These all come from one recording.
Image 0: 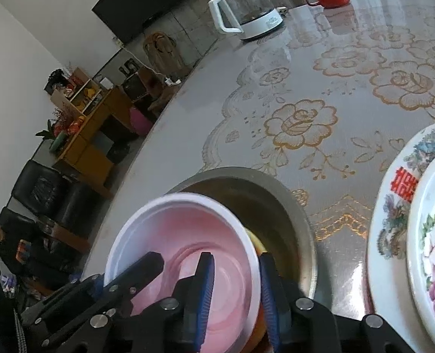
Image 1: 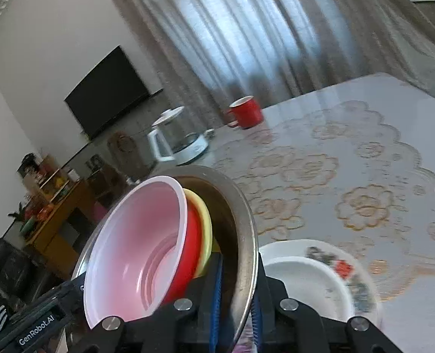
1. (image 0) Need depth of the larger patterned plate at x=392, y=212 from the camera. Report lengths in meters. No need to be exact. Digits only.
0.1
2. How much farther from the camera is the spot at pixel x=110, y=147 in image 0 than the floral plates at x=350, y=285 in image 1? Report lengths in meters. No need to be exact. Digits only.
2.8
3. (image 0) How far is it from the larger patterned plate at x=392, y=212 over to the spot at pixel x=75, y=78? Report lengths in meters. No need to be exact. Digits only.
3.4
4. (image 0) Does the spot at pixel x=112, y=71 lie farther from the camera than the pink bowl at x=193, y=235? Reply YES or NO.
YES.
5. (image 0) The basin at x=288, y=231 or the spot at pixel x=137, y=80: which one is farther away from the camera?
spot at pixel x=137, y=80
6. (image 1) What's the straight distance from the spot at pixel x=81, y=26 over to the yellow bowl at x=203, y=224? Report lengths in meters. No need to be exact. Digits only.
2.6
